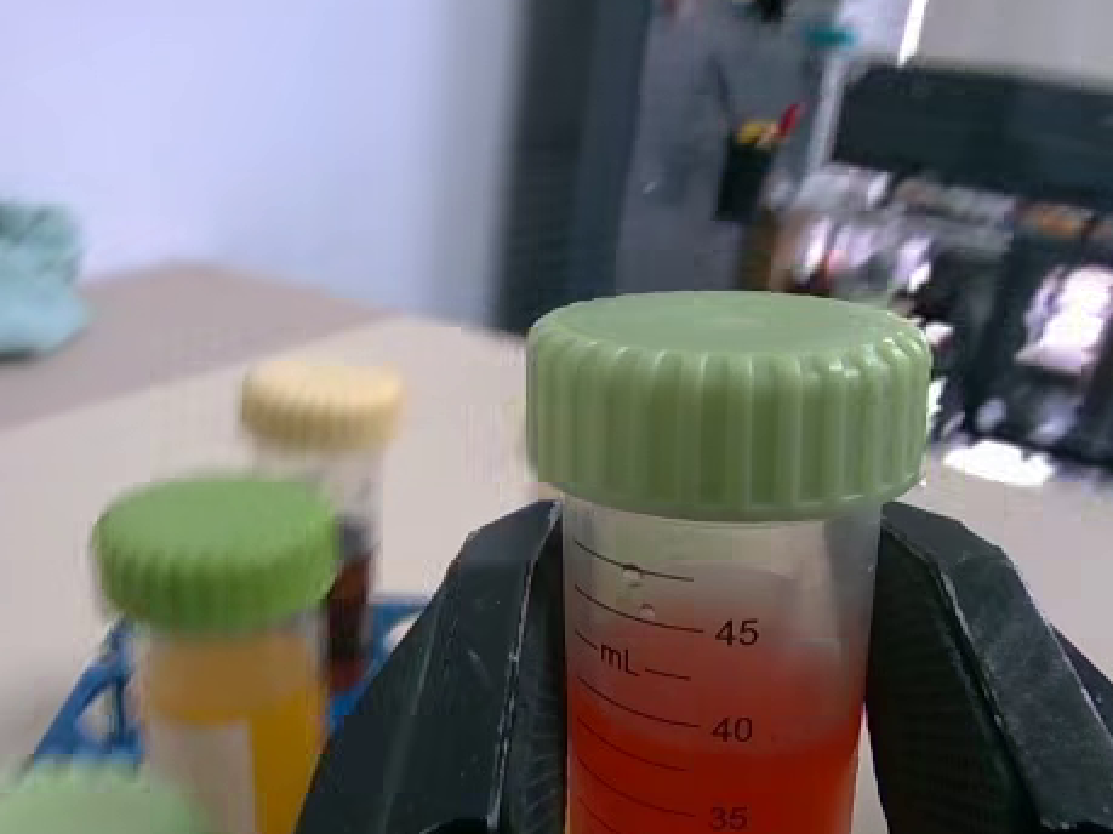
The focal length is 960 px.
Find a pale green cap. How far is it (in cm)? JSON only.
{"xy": [726, 406], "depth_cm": 6.9}
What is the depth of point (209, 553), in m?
0.14
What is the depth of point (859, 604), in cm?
8.1
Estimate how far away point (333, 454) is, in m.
0.21
